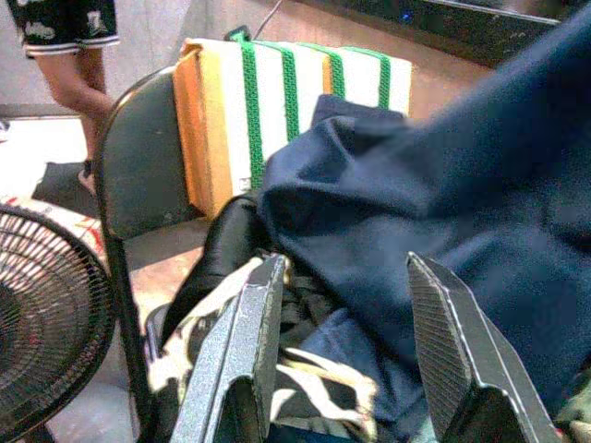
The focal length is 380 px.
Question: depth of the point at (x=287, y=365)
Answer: 20.4 centimeters.

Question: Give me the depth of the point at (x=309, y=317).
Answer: 24.1 centimeters.

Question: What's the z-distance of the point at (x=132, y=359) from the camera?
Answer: 44.6 centimeters.

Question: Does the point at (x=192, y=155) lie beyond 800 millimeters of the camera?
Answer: No.

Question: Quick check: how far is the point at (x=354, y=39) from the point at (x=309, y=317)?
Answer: 68.2 centimeters.

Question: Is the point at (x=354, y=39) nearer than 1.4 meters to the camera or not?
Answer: Yes.

